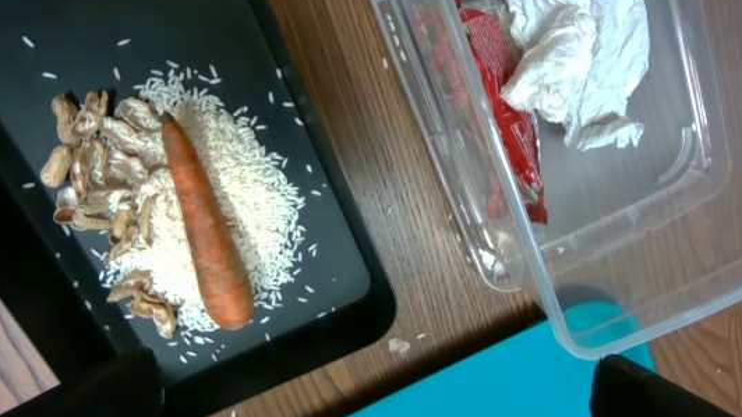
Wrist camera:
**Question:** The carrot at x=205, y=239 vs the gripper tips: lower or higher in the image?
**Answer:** In the image, the carrot at x=205, y=239 appears higher than the gripper tips.

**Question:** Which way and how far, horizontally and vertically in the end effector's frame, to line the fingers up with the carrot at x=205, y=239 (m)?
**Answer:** Move the gripper 0.095 m left and 0.051 m down.

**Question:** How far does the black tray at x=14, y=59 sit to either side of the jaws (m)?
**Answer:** About 0.193 m left.

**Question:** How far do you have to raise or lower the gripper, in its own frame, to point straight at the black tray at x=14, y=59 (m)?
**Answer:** Move the gripper 0.041 m up.

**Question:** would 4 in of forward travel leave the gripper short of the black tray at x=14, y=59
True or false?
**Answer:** True.

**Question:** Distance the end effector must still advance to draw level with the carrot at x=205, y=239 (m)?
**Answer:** Still 0.147 m.

